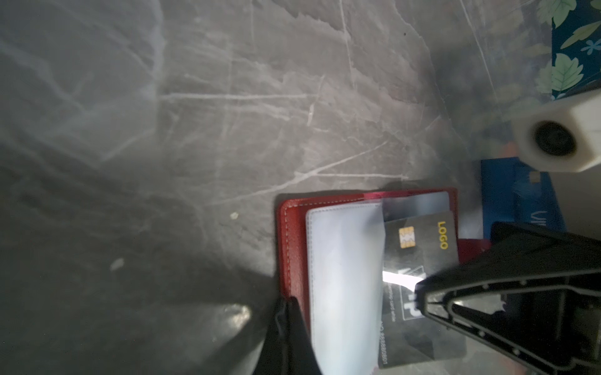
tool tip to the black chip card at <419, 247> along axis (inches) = 1.2
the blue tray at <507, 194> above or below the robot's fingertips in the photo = above
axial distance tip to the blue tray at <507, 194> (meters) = 0.128
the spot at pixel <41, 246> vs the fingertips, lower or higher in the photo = higher
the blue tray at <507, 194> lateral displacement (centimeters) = right: 22.2
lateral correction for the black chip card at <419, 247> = right
